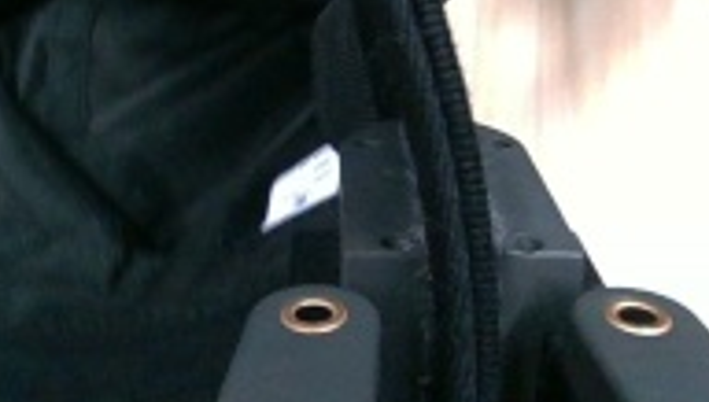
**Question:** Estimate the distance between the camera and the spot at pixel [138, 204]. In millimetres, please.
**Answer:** 245 millimetres

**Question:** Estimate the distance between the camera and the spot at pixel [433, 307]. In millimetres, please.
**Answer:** 82 millimetres

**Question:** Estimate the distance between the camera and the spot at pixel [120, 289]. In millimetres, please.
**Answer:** 232 millimetres

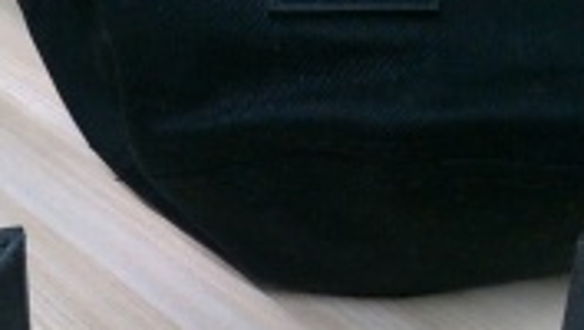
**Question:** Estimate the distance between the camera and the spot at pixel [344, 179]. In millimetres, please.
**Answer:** 151 millimetres

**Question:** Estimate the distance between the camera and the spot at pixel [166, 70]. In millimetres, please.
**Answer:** 144 millimetres

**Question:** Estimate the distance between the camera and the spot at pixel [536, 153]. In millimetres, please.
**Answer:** 147 millimetres

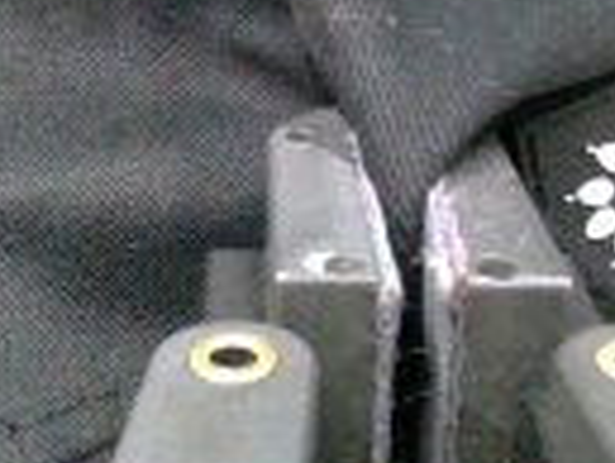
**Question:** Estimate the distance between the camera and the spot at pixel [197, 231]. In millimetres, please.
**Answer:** 103 millimetres

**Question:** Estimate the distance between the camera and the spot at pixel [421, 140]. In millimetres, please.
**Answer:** 96 millimetres

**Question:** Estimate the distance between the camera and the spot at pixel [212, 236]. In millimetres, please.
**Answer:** 104 millimetres

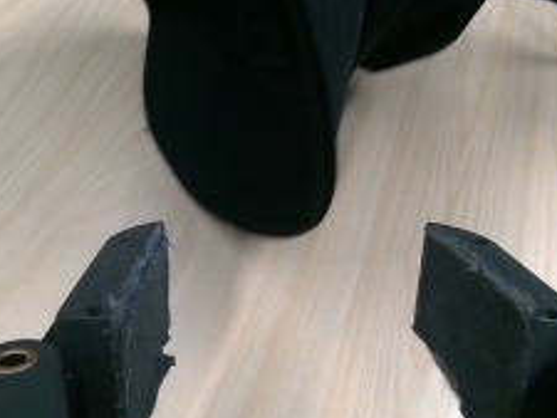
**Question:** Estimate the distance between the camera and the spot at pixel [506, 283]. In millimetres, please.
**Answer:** 80 millimetres

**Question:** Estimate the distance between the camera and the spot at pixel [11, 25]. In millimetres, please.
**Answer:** 387 millimetres

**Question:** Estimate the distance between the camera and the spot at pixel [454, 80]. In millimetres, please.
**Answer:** 375 millimetres

